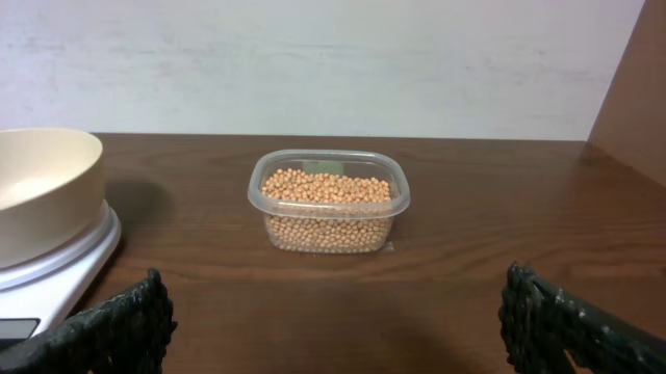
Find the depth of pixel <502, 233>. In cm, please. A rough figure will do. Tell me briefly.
The estimated depth of pixel <502, 233> from the camera is 39 centimeters.
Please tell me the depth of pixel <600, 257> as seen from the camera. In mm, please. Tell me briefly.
The camera is separated from pixel <600, 257> by 364 millimeters.
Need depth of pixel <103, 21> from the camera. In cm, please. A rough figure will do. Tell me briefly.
The distance from the camera to pixel <103, 21> is 50 centimeters.
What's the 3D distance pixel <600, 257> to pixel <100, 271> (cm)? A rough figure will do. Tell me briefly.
In the real scene, pixel <600, 257> and pixel <100, 271> are separated by 52 centimeters, point to point.
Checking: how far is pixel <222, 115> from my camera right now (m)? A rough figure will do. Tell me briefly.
Seen from the camera, pixel <222, 115> lies at a depth of 0.59 meters.
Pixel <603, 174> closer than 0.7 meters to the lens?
Yes.
